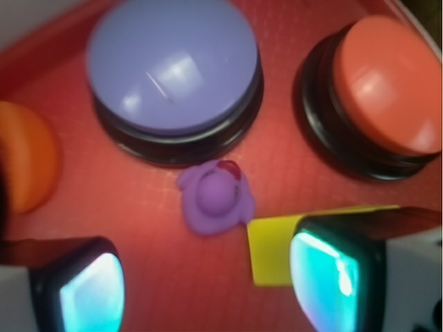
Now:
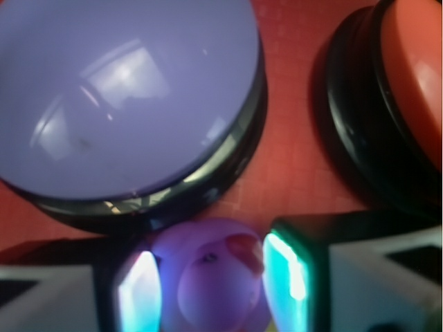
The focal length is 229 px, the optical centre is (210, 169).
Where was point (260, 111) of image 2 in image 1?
[257, 96]
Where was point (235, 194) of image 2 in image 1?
[240, 150]
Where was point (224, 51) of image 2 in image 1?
[238, 61]
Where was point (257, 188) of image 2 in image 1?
[254, 148]
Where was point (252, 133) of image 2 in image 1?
[251, 108]
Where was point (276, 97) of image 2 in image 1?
[270, 91]
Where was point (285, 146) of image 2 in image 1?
[274, 123]
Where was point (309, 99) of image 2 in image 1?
[292, 93]
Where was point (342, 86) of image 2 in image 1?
[311, 84]
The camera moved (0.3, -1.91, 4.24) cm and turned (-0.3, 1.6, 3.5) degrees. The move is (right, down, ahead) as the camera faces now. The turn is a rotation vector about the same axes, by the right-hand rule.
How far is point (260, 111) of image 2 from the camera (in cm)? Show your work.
Same point in image 1: (257, 96)
Lens distortion: small
Corrected for the turn = (257, 96) rotated by (0.3, -1.6, -3.5) degrees = (246, 93)
Disparity in y = 93 - 111 = -18 px
Pixels from centre = 93 - 169 = -76 px
Depth = (focal length × move down - pixels from centre × move ahead) / disparity = (229 × (-1.91) - (-76) × 4.24) / (-18) = (-437.39 - (-322.24)) / (-18) = -115.15 / (-18) = 6.4 cm
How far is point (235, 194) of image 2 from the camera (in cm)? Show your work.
Same point in image 1: (240, 150)
Lens distortion: small
Corrected for the turn = (240, 150) rotated by (0.3, -1.6, -3.5) degrees = (232, 147)
Disparity in y = 147 - 194 = -47 px
Pixels from centre = 147 - 169 = -22 px
Depth = (focal length × move down - pixels from centre × move ahead) / disparity = (229 × (-1.91) - (-22) × 4.24) / (-47) = (-437.39 - (-93.28)) / (-47) = -344.11 / (-47) = 7.3 cm
